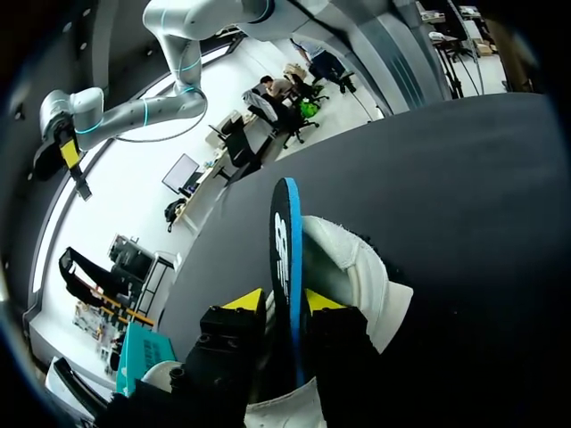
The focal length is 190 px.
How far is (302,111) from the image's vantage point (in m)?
3.01

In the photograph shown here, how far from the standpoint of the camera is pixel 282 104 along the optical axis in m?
2.39

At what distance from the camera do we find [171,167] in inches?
98.39

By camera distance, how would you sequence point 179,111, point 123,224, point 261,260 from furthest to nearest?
point 123,224 → point 179,111 → point 261,260

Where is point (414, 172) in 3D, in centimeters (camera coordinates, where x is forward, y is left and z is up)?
(19.9, -17.1, 6.1)

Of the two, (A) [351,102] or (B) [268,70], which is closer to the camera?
(A) [351,102]

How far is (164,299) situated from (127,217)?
54.72 inches

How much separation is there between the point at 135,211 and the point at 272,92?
313.2 centimetres

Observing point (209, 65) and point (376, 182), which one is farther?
point (209, 65)

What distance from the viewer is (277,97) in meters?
3.03

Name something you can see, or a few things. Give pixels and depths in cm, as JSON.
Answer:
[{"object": "insole", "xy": [285, 242], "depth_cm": 10.8}]

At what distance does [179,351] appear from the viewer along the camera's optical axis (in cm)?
33.9

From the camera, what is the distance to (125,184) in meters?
2.06

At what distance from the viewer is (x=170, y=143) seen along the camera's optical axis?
2.53 meters

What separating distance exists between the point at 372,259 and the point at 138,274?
8.827 feet

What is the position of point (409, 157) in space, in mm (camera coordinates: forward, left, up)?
(215, -180, 88)

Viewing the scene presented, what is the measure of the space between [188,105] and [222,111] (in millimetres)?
3272

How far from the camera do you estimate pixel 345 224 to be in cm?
24.2
